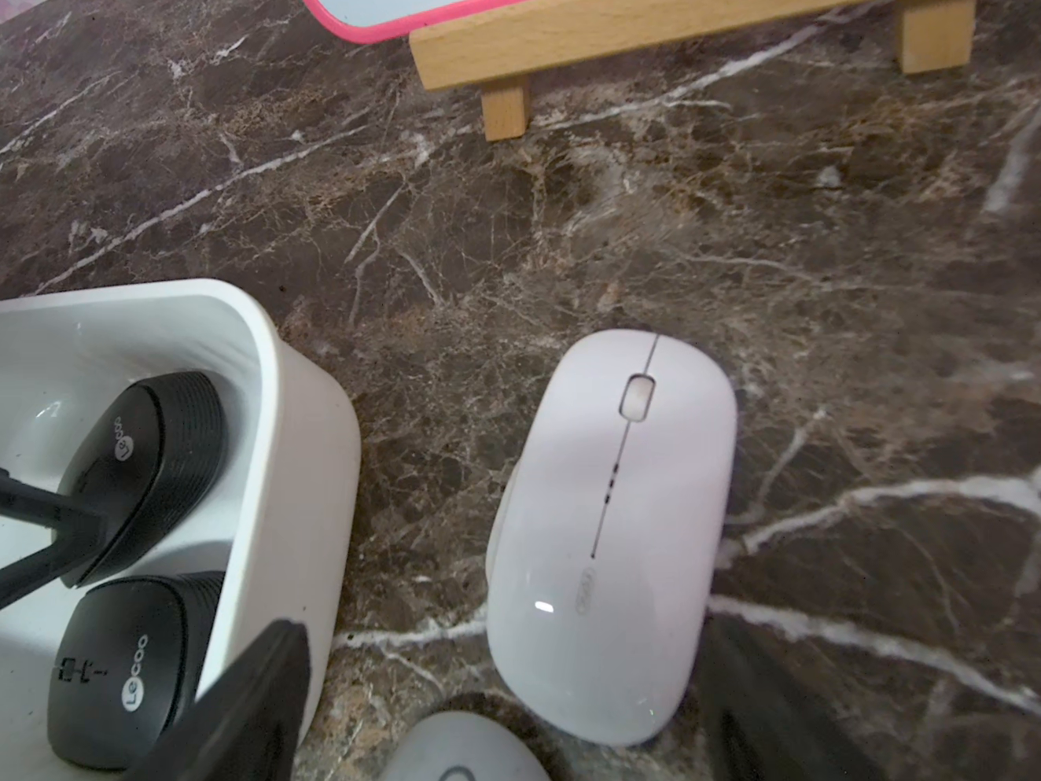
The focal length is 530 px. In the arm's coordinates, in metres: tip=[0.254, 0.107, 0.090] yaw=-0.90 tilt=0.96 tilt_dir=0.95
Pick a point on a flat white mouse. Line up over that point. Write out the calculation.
Flat white mouse: pixel (612, 530)
Spot straight below the gripper: (567, 641)
Gap right in the picture: about 0.015 m
Gap up in the picture: about 0.025 m
Picture right, in the arm's axes = (cos(yaw), sin(yaw)) = (cos(-0.90), sin(-0.90)) = (0.622, -0.783)
Picture up, in the arm's axes = (-sin(yaw), cos(yaw)) = (0.783, 0.622)
Move = gap right * picture right + gap up * picture up = 0.015 * (0.622, -0.783) + 0.025 * (0.783, 0.622) = (0.029, 0.004) m
New position = tip + move = (0.254, 0.107) + (0.029, 0.004) = (0.283, 0.111) m
Length of the move = sqrt(0.029^2 + 0.004^2) = 0.029 m
Lined up before the move (within 0.02 m)? 0.029 >= 0.02, so no
